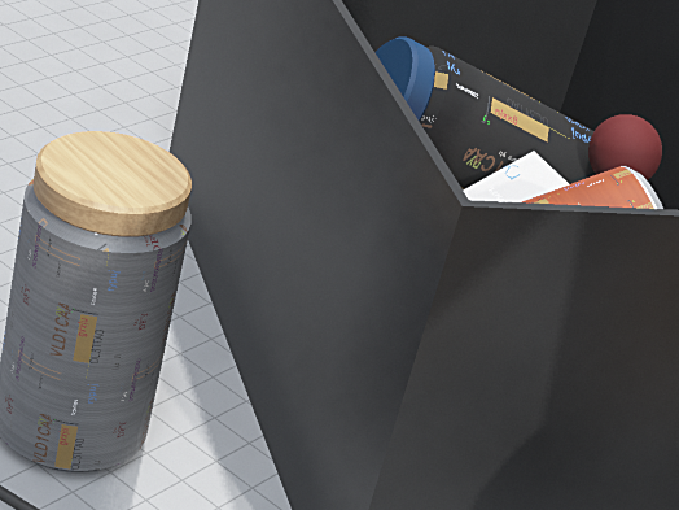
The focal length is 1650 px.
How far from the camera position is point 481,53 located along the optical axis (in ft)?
3.429

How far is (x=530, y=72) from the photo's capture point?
106.4 cm

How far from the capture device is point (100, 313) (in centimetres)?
73.0

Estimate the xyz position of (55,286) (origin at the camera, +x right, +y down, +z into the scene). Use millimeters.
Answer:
(-124, 14, 726)

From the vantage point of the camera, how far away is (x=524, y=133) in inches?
34.83

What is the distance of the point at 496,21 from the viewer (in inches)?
40.74

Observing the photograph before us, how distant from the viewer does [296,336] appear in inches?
31.41

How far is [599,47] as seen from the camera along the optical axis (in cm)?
104.3

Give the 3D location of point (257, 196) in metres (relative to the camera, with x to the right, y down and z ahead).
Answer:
(-0.043, -0.030, 0.860)

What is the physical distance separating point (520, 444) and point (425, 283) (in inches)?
3.87

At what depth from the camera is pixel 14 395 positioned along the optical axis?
2.515 ft

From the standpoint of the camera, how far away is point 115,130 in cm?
107.3

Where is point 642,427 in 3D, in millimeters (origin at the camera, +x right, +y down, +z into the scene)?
(134, 76, 725)
